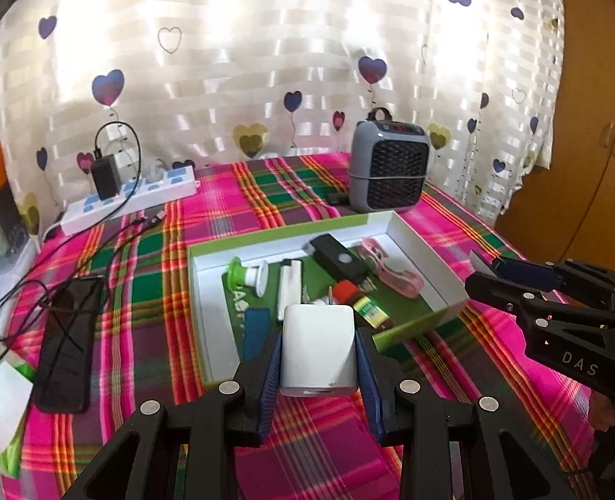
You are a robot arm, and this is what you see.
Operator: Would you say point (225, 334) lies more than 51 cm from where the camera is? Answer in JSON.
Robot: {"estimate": false}
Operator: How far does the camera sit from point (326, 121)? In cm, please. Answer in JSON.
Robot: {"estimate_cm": 52.1}
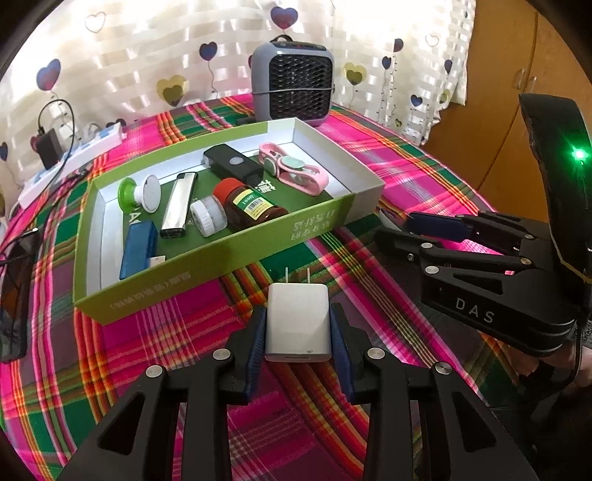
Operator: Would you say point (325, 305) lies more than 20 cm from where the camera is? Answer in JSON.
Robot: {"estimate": false}
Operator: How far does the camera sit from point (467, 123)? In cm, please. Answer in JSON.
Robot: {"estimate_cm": 60.2}
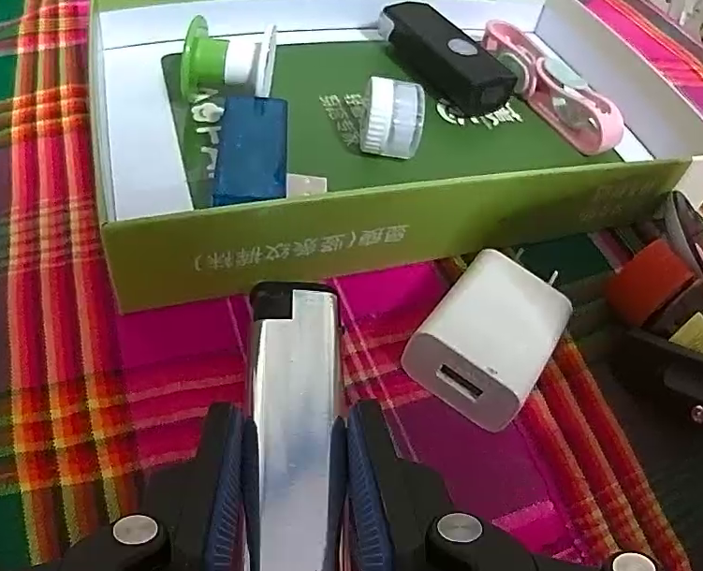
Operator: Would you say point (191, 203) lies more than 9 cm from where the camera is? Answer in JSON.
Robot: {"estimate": true}
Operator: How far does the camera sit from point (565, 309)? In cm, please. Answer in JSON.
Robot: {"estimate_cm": 15.2}
